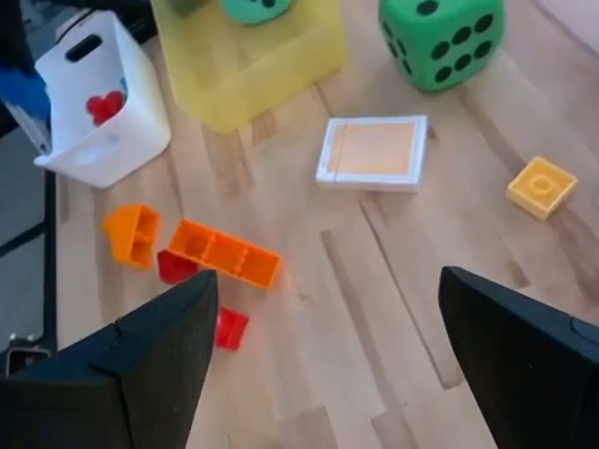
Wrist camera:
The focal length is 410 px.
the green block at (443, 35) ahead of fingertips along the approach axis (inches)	9.8
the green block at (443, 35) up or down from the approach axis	up
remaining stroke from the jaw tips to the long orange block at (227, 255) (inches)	9.1
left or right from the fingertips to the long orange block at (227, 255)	left
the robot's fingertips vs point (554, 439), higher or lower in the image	higher
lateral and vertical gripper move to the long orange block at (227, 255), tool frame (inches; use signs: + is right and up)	(-2.9, -3.9)
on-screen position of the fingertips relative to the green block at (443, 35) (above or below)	below
